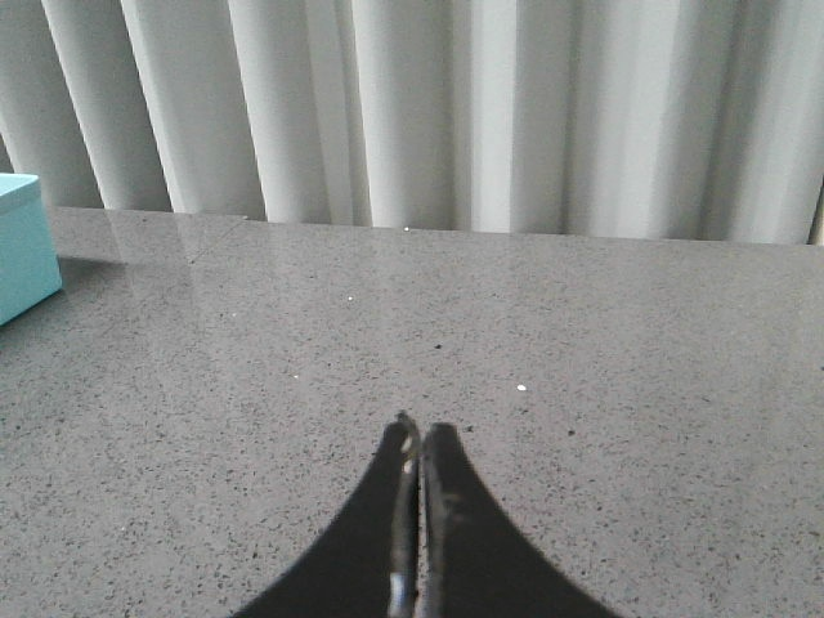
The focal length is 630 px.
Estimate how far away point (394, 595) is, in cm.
6.5
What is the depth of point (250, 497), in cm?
34.4
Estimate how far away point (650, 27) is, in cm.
53.0
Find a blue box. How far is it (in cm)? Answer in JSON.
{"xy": [30, 273], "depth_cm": 53.7}
